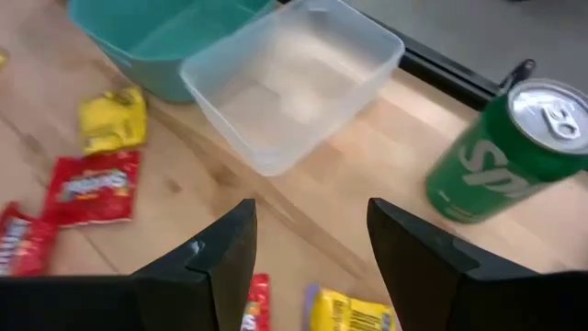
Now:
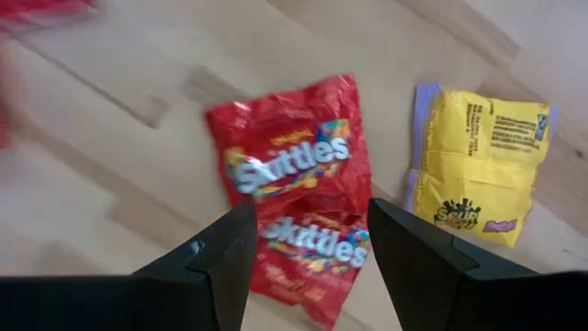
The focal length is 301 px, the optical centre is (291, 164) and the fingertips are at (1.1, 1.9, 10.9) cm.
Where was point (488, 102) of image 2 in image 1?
[347, 300]
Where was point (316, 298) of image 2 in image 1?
out of view
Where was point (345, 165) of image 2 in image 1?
out of view
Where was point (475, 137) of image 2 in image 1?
[339, 324]
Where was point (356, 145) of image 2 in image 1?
[261, 321]
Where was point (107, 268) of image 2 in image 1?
out of view
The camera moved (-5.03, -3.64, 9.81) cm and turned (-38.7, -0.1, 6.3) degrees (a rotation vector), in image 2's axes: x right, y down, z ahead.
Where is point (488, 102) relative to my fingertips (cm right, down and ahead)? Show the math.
Match in image 1: (347, 300)
Lens distortion: small
With the camera's turn undone = (347, 300) rotated by (38.7, 0.1, -6.3) degrees = (347, 81)
Parallax in x = 347 - 488 = -141 px
Pixels from centre = 347 - 291 = 56 px
Depth = (focal length · move right - pixels from centre · move ahead) / parallax = (301 · (-5.03) - 56 · 9.81) / (-141) = (-1514.03 - 549.36) / (-141) = -2063.39 / (-141) = 14.6 cm
Right of the camera = (x - centre x) · depth / focal length = (488 - 291) · 14.6 / 301 = 9.6 cm
Down from the camera = (y - centre y) · depth / focal length = (102 - 164) · 14.6 / 301 = -3.0 cm
From the fingertips = (right, down, depth) - fingertips = (9.6, -3.0, 14.6) - (1.1, 1.9, 10.9) = (8.5, -4.9, 3.7) cm
Would the fingertips close on that exact spot? no
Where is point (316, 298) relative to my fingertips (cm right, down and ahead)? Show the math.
Match in image 1: out of view, so can't triangulate
Depth ≈ 16.1 cm
Right of the camera = (x - centre x) · depth / focal length = (316 - 291) · 16.1 / 301 = 1.3 cm
Down from the camera = (y - centre y) · depth / focal length = (298 - 164) · 16.1 / 301 = 7.2 cm
From the fingertips = (right, down, depth) - fingertips = (1.3, 7.2, 16.1) - (1.1, 1.9, 10.9) = (0.2, 5.3, 5.2) cm
Would the fingertips close on that exact spot? no
